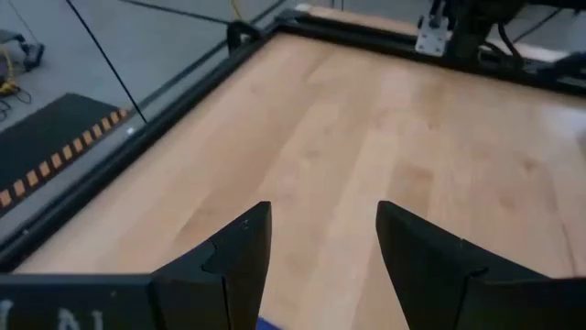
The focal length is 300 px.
measured depth of point 81,146	155.9 cm.
point 246,159 distance from lens	37.7 cm.
measured distance point 42,103 to point 221,209	228.7 cm.
farther one between point 221,209 and point 42,103	Point 42,103.
deeper of point 350,244 and point 34,31	Point 34,31.
point 553,149 distance from lens	40.8 cm.
est. distance point 553,149 to point 246,159	42.2 cm.
